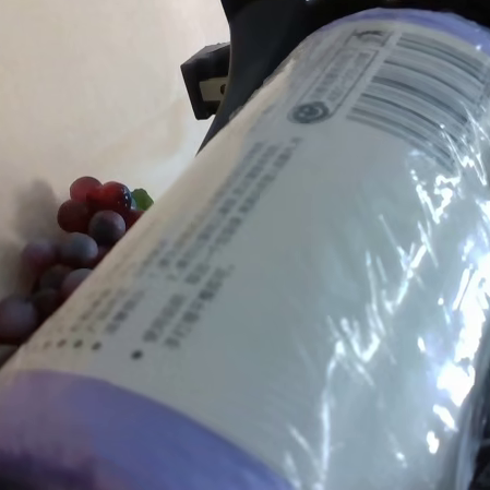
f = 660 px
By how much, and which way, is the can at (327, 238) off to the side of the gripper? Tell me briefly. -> Close to 0.5 cm to the right.
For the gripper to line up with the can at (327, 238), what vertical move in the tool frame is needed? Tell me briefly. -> Looks like 3.6 cm up.
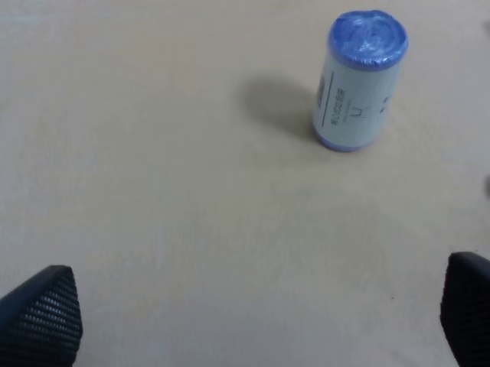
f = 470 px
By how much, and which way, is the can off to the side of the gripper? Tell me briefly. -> Close to 9.0 cm to the right.
